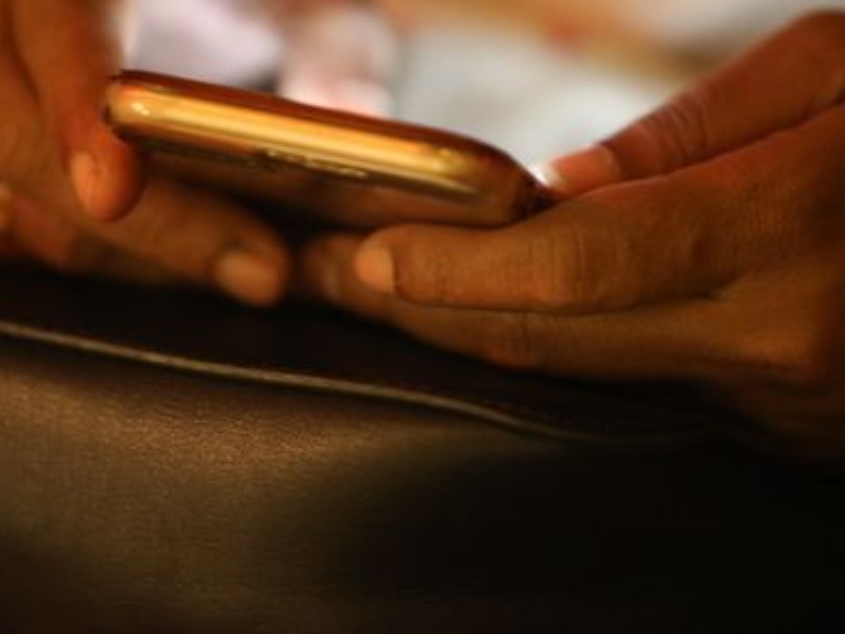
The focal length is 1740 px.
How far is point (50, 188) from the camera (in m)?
0.344
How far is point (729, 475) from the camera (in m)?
0.315
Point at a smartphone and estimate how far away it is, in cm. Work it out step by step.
Position in the image: (322, 154)
Endpoints: (106, 106), (546, 205)
Apparent size = sqrt((546 - 106)^2 + (205 - 106)^2) = 451 px
True size ≈ 7.4 cm
Distance = focal length * true size / apparent size = 1740 * 7.4 / 451 = 28.5 cm
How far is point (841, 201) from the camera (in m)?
0.314
